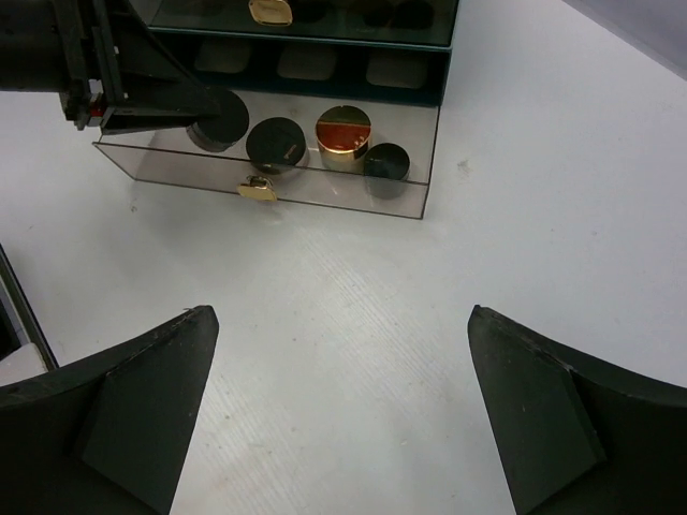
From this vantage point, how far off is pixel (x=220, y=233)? The camera is 43.8 centimeters from pixel (x=220, y=233).
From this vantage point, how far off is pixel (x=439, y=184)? The camera is 43.6 centimeters from pixel (x=439, y=184).
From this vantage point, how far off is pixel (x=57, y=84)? The camera is 27.4 centimeters from pixel (x=57, y=84).
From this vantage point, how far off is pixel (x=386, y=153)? The camera is 41.2 centimeters from pixel (x=386, y=153).
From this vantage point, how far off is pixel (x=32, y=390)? The camera is 7.3 centimeters from pixel (x=32, y=390).
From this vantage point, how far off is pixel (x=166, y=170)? The camera is 43.3 centimeters from pixel (x=166, y=170).
